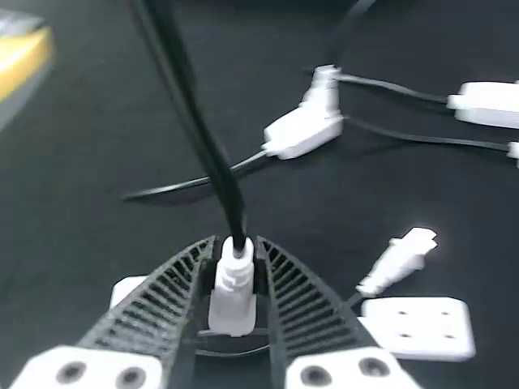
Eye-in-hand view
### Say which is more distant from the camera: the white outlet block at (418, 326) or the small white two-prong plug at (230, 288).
The white outlet block

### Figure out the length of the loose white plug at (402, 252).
Approx. 2.2 inches

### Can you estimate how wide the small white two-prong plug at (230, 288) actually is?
Approx. 0.5 inches

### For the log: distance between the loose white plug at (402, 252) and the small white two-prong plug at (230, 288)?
Approx. 5.7 inches

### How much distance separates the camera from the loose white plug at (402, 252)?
Approx. 8.9 inches

